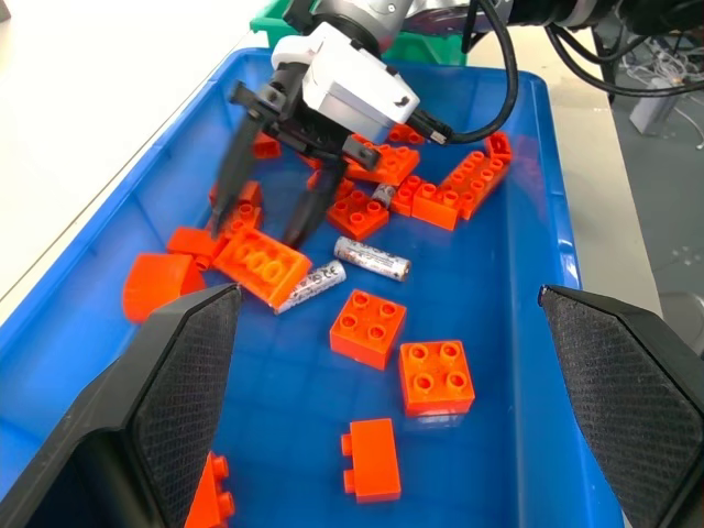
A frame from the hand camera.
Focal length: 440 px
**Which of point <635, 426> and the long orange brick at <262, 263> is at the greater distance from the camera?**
the long orange brick at <262, 263>

